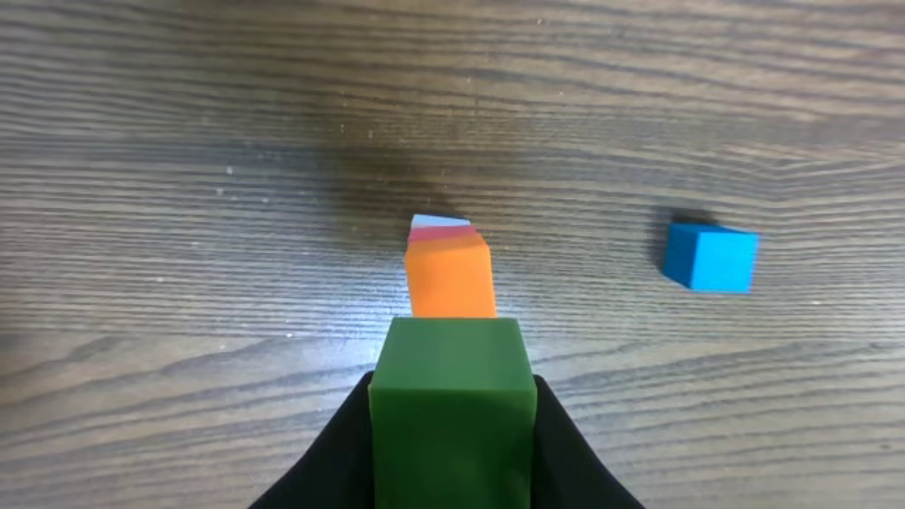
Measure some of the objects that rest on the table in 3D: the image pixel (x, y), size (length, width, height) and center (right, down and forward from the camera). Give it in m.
1. blue cube: [700, 258]; [0.030, 0.027, 0.027]; [0.115, 0.000, 0.212] m

